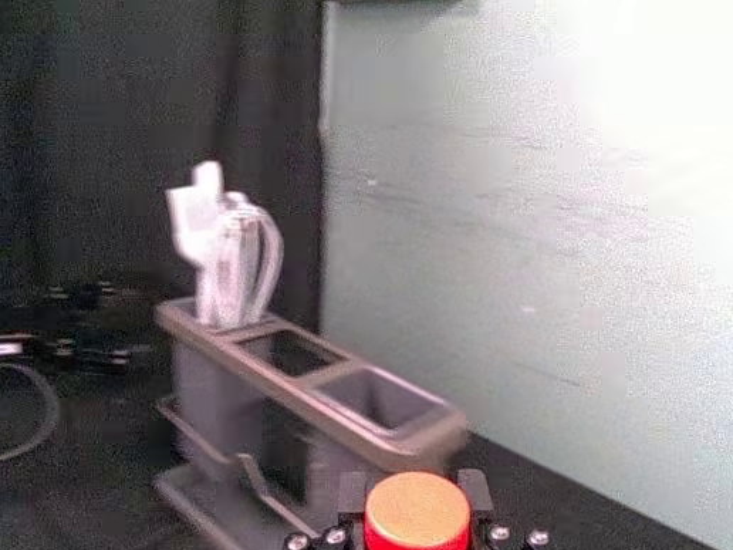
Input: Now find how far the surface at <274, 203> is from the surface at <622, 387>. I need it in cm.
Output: Around 66.2 cm.
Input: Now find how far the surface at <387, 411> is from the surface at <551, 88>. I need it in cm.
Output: Around 59.5 cm.
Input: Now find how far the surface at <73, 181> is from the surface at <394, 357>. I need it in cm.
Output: Around 60.6 cm.
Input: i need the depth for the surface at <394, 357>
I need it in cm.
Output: Around 103.2 cm.
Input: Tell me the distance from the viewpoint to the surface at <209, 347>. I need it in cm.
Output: Around 35.9 cm.
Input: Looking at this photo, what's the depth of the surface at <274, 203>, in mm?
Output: Around 1045 mm.
